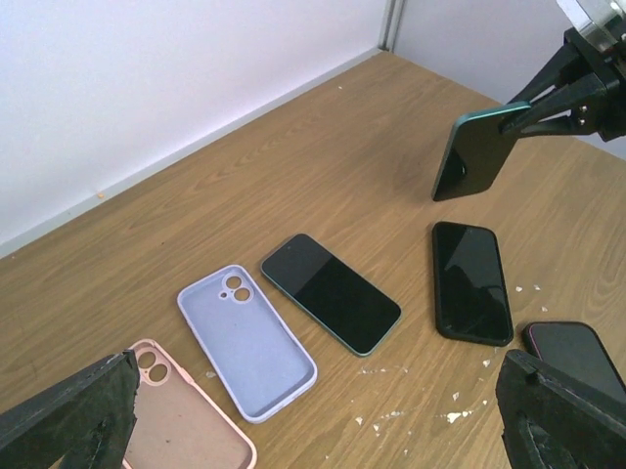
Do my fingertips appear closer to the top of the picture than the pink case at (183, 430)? Yes.
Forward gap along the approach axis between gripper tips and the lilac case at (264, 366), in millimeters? 193 mm.
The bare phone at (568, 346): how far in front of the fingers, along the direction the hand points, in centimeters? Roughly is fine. 22 cm.
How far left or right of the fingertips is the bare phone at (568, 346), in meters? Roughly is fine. 0.25 m right.
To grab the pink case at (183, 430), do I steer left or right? Left.
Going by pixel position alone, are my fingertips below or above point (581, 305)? Below.
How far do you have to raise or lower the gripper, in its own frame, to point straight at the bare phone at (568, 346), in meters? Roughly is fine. 0.19 m down.
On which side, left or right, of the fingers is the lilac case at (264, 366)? Left.
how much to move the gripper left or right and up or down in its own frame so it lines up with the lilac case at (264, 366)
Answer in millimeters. 44 mm left; 184 mm down.
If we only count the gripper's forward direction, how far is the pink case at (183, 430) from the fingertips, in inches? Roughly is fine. 6 in.
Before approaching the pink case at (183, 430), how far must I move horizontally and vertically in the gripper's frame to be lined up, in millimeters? 106 mm left; 205 mm down.
